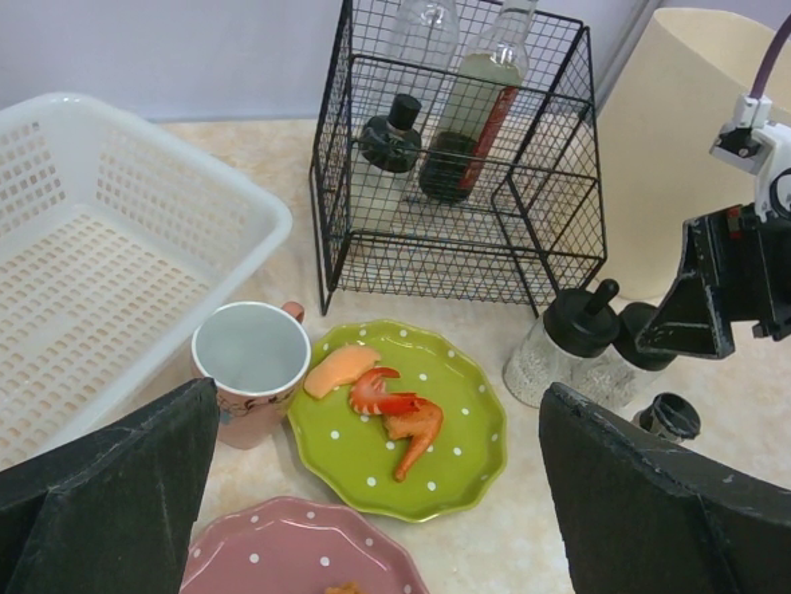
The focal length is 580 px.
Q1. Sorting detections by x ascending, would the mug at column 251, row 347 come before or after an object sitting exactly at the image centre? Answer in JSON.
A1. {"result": "before"}

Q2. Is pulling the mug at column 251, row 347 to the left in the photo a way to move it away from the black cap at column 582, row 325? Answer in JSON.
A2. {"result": "yes"}

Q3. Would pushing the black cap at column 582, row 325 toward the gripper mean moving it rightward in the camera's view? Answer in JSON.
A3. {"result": "no"}

